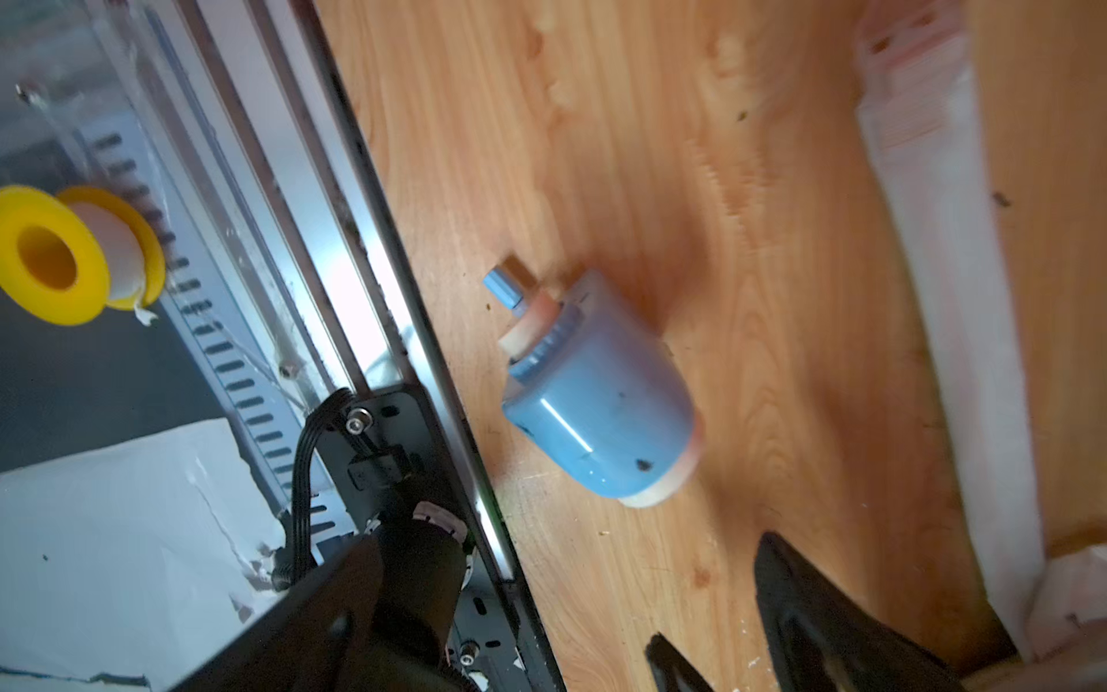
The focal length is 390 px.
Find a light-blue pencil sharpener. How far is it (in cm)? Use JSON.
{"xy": [597, 397], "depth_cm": 12.7}
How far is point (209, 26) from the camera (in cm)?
17.1
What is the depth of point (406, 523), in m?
0.224
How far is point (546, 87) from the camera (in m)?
0.174
